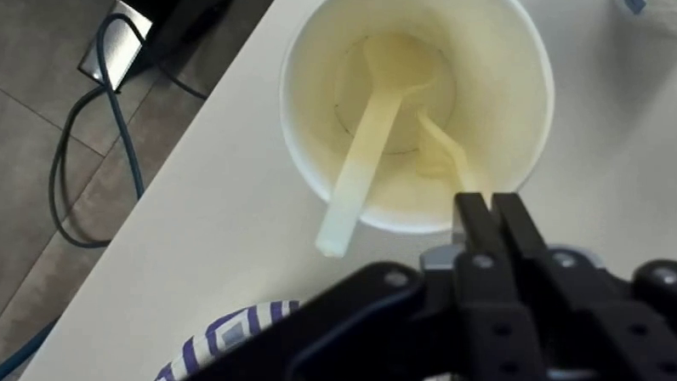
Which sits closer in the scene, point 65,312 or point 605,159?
point 605,159

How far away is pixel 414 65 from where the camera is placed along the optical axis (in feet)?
0.953

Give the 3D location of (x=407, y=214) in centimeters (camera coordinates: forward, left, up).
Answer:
(20.9, -2.3, -0.8)

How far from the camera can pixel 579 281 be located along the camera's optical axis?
0.385 ft

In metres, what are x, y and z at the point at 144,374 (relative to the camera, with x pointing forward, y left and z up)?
(0.339, 0.101, -0.096)

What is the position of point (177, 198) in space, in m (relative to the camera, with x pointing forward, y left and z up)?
(0.320, 0.080, -0.004)

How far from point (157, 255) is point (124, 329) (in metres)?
0.044

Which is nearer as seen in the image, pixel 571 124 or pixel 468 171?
pixel 468 171

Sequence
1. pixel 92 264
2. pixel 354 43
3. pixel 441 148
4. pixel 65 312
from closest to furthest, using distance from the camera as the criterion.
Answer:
1. pixel 441 148
2. pixel 354 43
3. pixel 65 312
4. pixel 92 264

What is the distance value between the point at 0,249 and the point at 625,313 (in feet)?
4.190

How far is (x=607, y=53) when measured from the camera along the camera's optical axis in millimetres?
301

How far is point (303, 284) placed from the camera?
32.7 cm

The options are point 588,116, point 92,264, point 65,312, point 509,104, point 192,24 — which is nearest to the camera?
point 509,104

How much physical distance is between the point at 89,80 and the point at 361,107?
37.54 inches

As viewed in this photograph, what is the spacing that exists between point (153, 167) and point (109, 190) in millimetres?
91

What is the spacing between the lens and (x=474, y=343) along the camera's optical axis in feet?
0.308

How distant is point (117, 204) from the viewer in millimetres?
1174

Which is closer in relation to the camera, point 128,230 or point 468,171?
point 468,171

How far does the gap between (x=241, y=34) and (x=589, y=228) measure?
90.5 cm

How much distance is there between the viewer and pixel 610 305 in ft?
0.337

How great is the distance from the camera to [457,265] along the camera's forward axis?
12.6 centimetres

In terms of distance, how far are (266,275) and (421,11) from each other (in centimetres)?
15.8

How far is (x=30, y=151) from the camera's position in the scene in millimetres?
1153
